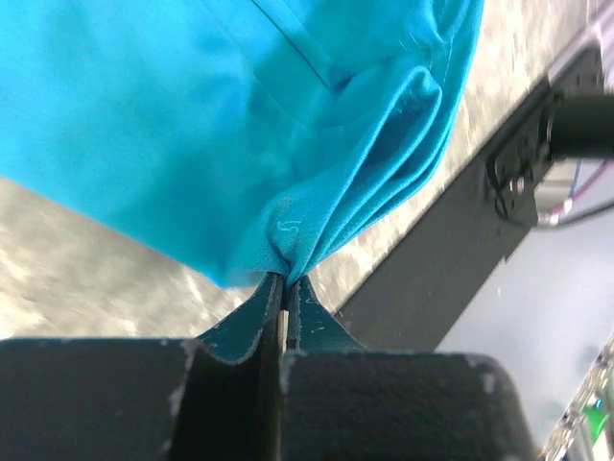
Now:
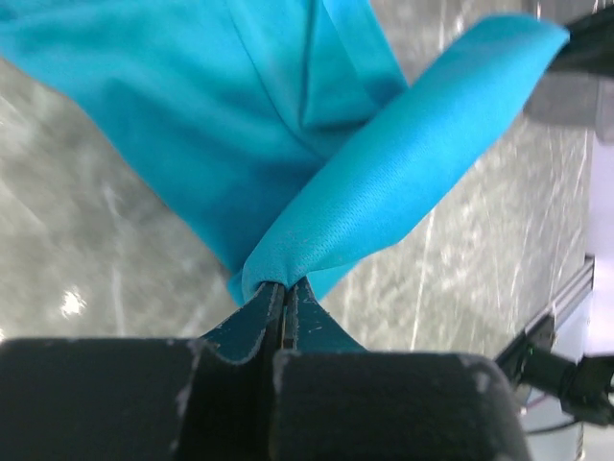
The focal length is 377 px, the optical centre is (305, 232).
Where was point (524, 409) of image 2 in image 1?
[568, 203]
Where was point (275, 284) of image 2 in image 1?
on the gripper
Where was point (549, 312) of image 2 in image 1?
[589, 43]
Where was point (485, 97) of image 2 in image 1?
out of view
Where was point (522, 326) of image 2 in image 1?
[541, 68]
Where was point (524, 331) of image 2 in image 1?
[546, 79]
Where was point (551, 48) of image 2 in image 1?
out of view
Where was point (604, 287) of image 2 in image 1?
out of view
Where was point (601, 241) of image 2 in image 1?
out of view
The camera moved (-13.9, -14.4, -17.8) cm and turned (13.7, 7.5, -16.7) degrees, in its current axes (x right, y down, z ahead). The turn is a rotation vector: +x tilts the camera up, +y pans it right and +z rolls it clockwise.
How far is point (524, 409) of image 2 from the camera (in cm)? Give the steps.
Same point in image 1: (568, 203)
Lens distortion: small
With the camera's turn undone = (568, 203) rotated by (-13.7, -7.5, 16.7) degrees = (493, 358)
Parallax in y = 358 - 409 = -51 px
Pixels from centre = 358 - 232 = 126 px
Depth = (focal length × move down - pixels from centre × move ahead) / parallax = (377 × (-14.4) - 126 × (-17.8)) / (-51) = (-5428.8 - (-2242.8)) / (-51) = -3186 / (-51) = 62.5 cm
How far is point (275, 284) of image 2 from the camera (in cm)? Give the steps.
Same point in image 1: it moves with the camera, so can't triangulate
Estimated depth ≈ 12.3 cm
